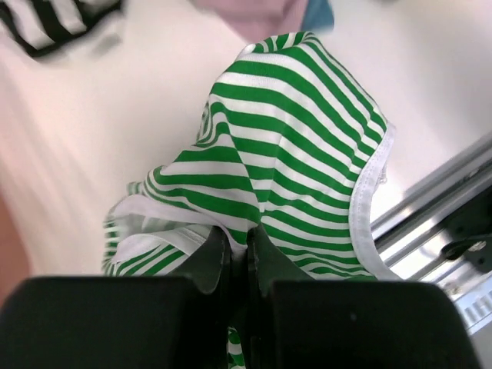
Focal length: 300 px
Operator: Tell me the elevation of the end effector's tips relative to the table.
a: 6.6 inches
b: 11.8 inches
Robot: a
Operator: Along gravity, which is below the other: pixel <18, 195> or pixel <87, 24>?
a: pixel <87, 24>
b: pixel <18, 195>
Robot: b
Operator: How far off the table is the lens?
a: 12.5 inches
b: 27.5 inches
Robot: a
